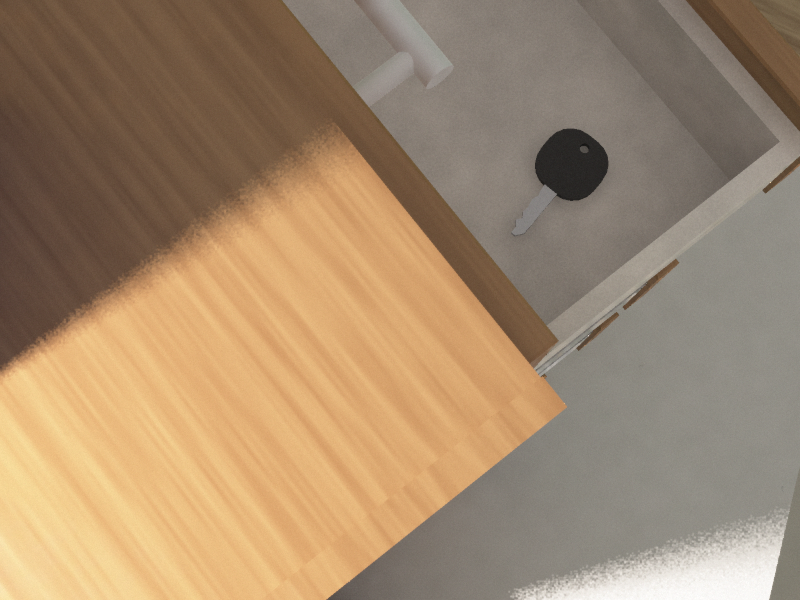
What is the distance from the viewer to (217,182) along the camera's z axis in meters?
0.339

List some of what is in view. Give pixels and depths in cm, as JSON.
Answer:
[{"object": "key", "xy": [564, 172], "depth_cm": 52.3}]

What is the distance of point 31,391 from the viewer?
12.98 inches

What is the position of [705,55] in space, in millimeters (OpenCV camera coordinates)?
(111, -89, 469)

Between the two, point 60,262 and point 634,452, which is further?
point 634,452

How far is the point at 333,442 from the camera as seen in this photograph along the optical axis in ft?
1.075

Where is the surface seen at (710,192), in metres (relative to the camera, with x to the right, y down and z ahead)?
(0.126, -0.044, 0.525)

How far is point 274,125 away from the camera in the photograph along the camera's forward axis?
34.1 cm

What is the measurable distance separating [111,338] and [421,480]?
0.286 ft

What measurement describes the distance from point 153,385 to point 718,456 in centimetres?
53.8

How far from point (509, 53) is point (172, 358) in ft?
0.843

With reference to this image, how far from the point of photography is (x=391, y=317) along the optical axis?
13.11 inches

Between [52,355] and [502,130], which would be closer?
[52,355]

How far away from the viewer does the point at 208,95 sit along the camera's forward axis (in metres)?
0.343

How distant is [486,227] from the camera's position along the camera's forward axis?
0.523m

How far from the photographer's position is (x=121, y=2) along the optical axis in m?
0.347

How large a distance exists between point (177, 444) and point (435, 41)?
26.3 cm

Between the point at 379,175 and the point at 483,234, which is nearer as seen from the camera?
the point at 379,175
